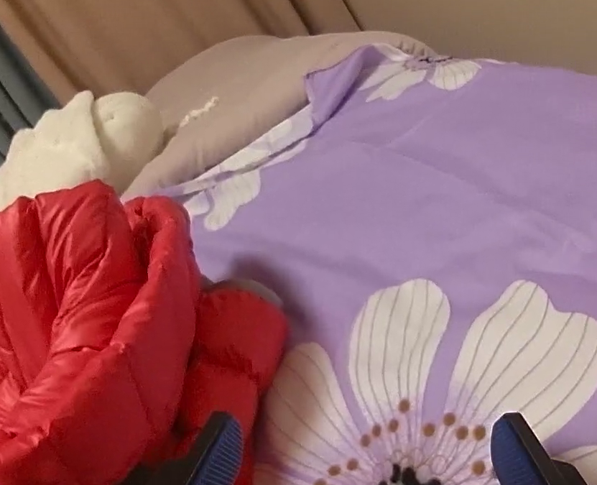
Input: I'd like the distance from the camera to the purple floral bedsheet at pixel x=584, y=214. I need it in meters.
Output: approx. 0.200 m
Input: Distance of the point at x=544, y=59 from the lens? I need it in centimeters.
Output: approx. 80.4 cm
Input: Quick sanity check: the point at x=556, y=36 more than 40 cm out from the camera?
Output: yes
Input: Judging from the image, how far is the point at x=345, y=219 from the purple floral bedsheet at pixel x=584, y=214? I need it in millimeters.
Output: approx. 170 mm
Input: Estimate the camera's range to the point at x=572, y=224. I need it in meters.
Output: approx. 0.201 m
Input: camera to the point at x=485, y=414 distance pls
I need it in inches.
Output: approx. 6.3 in
